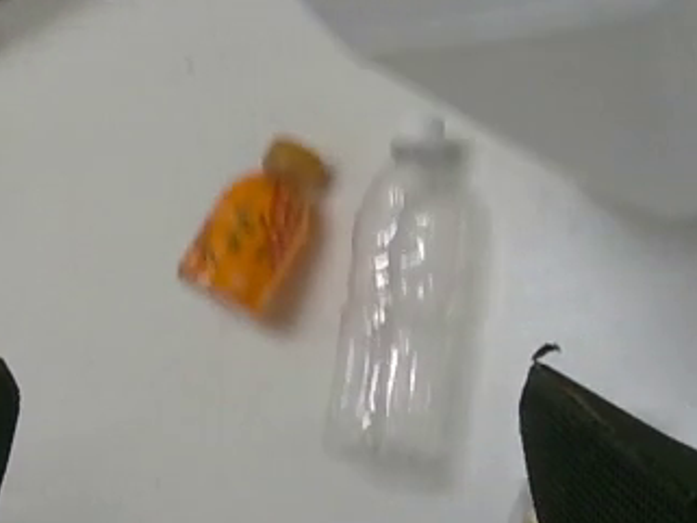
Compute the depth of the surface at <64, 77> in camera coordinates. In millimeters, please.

766 millimeters

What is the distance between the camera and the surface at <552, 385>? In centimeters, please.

13.4 centimeters

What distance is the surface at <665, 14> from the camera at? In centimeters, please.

22.0 centimeters

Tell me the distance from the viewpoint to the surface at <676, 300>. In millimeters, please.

462 millimeters

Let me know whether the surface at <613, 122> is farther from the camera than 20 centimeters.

yes

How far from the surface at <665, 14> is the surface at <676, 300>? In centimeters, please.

27.2 centimeters

